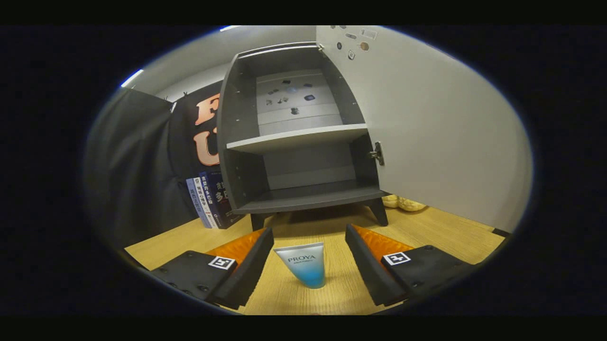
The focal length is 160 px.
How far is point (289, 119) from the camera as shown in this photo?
0.668 m

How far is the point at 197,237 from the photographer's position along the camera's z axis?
455mm

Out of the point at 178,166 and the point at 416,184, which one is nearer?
the point at 416,184

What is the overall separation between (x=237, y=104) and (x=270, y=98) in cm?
26.5

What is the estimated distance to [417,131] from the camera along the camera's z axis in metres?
0.192

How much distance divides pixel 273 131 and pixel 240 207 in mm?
442

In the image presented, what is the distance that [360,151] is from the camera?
52.5 cm

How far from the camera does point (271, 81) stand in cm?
65.4

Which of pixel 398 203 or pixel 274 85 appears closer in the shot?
pixel 398 203

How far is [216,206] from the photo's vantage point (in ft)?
1.690

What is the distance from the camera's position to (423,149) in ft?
0.620

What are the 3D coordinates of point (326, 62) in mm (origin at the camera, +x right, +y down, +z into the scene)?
(93, -629, 540)

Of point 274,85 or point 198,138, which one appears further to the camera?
point 198,138

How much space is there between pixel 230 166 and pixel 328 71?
64.1 cm

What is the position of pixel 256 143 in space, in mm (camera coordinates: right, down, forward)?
(-139, -104, 404)

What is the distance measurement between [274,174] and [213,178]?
271mm

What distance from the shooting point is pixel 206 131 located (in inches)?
36.38
